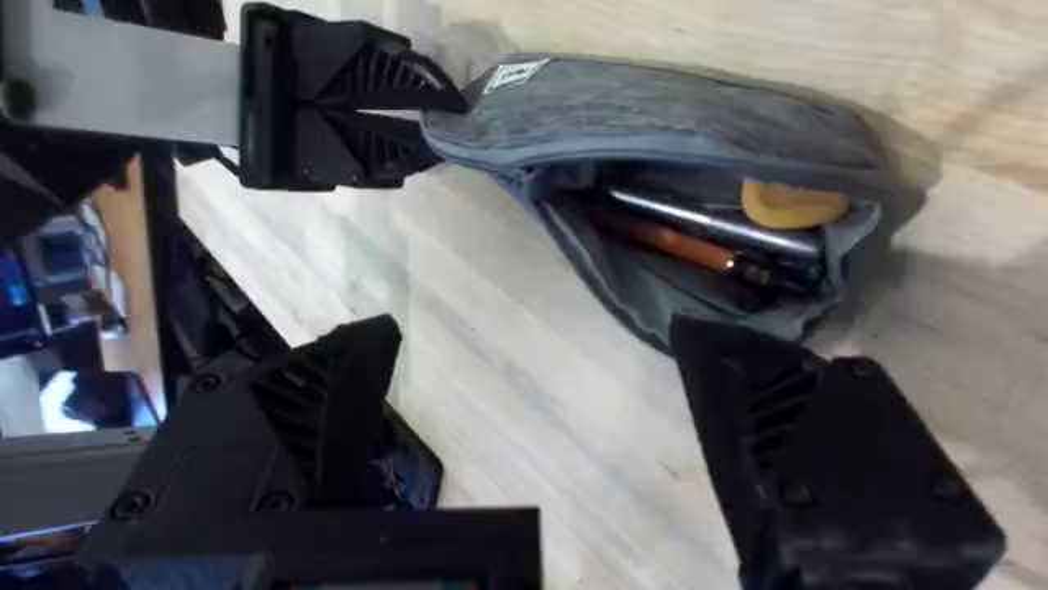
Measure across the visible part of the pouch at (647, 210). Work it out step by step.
Physical size ≈ 11.2 cm
Edge pixels: (631, 330), (668, 69)
Apparent size = √((668 − 631)² + (330 − 69)²) = 264 px
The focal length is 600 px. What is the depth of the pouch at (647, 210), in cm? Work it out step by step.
Distance = focal length × physical size / apparent size = 600 × 11.2 / 264 = 25.5 cm
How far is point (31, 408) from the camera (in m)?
2.370
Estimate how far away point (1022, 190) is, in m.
0.211
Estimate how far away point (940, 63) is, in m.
0.219
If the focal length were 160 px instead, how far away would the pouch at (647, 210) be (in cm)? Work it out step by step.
Distance = focal length × physical size / apparent size = 160 × 11.2 / 264 = 6.8 cm
